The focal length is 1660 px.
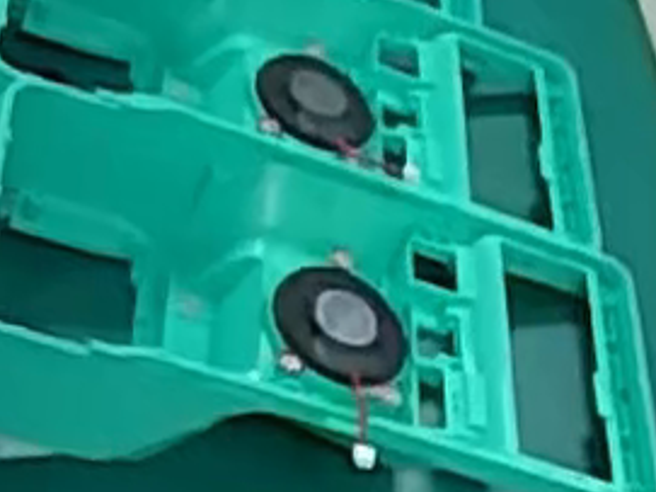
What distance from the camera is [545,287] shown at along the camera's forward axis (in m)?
0.44

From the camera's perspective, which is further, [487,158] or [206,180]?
[487,158]

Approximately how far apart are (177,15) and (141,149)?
0.245 ft

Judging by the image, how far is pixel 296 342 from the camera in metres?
0.40

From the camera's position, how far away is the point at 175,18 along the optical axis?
1.559 feet

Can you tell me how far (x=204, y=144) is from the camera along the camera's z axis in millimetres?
410

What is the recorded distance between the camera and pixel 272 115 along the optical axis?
453mm

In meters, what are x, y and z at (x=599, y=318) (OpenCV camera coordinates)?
(0.070, 0.019, 0.439)

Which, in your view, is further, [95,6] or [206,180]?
[95,6]

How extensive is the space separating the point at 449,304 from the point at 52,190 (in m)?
0.10

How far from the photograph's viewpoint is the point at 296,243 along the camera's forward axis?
1.385 ft

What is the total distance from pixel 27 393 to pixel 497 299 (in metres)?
0.12

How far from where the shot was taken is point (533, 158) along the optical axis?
0.47 metres

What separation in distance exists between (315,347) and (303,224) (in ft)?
0.14

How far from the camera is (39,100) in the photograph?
0.40m

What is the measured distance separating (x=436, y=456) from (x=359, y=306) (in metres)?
0.05

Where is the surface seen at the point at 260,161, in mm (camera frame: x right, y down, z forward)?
(-17, -21, 414)

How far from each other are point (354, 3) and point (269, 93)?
0.132 feet

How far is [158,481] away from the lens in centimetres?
39.4

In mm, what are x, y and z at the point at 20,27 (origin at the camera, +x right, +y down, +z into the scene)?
(-90, -64, 483)
